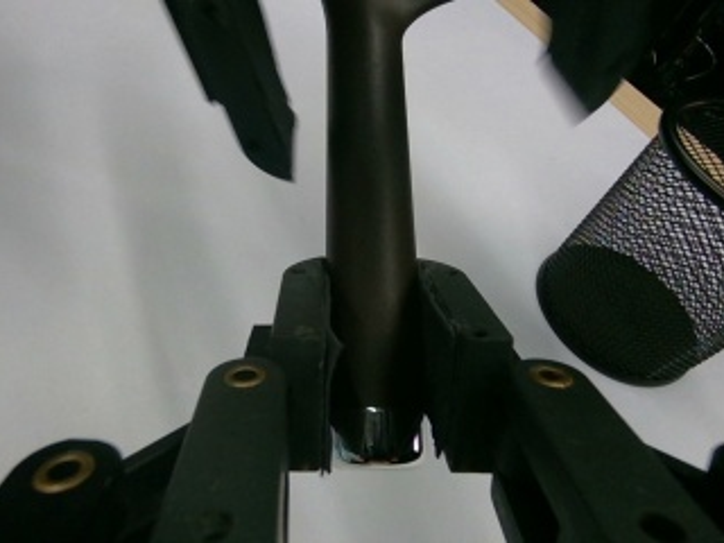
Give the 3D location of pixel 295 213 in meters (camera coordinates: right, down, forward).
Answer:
(-0.034, -0.030, 0.250)

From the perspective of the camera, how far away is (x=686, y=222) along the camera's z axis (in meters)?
0.19

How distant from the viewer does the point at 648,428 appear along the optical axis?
222 mm

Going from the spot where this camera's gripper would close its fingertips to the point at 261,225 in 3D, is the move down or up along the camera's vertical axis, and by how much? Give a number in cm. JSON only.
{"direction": "up", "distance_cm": 2.9}

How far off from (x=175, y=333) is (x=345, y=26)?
13.6 cm

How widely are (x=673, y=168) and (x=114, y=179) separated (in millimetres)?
241

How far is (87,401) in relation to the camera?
0.17 m

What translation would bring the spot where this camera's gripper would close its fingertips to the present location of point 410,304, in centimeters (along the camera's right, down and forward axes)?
(0.7, -0.1, -2.7)

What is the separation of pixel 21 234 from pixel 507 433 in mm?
219

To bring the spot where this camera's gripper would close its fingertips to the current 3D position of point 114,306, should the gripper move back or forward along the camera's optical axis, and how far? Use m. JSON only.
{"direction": "forward", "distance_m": 0.081}

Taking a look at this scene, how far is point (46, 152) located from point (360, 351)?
0.23 metres

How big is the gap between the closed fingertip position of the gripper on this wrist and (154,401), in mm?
107

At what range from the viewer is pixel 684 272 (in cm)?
19.4

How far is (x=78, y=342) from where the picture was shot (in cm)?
18.1

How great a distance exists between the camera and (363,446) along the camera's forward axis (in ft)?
0.26

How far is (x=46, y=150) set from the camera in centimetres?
23.5

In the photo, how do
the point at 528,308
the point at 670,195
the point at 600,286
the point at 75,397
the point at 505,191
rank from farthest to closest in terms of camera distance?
the point at 505,191
the point at 528,308
the point at 600,286
the point at 670,195
the point at 75,397

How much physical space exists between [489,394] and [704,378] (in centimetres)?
23.3

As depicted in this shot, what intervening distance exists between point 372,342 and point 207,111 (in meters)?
0.25

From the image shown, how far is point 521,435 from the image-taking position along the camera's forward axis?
0.06m

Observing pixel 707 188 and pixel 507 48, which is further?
pixel 507 48

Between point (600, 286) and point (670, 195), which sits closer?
point (670, 195)

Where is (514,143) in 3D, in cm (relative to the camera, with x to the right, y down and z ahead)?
(10.3, -8.6, 33.9)

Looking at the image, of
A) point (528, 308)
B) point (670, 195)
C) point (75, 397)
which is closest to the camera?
point (75, 397)

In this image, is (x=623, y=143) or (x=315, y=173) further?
(x=623, y=143)

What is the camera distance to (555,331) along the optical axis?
24.4cm

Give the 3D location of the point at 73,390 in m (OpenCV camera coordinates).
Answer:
(-0.104, 0.043, 0.170)
